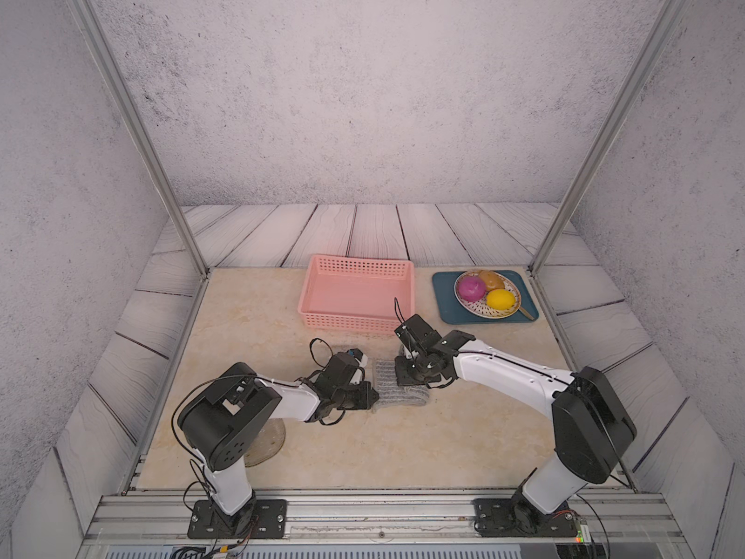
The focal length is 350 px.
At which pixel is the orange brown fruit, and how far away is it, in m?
(491, 280), 1.118 m
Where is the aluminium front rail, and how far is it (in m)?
(416, 519), 0.757 m
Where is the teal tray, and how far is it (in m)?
(443, 283), 1.177 m
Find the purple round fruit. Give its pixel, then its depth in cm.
(470, 287), 108.9 cm
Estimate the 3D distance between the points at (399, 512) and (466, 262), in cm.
83.5
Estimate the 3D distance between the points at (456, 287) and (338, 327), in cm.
40.0
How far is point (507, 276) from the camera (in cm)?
116.2
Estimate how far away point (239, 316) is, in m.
1.111
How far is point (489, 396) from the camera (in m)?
0.937
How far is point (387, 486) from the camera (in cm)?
79.7
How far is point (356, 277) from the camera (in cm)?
120.8
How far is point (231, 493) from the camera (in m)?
0.598
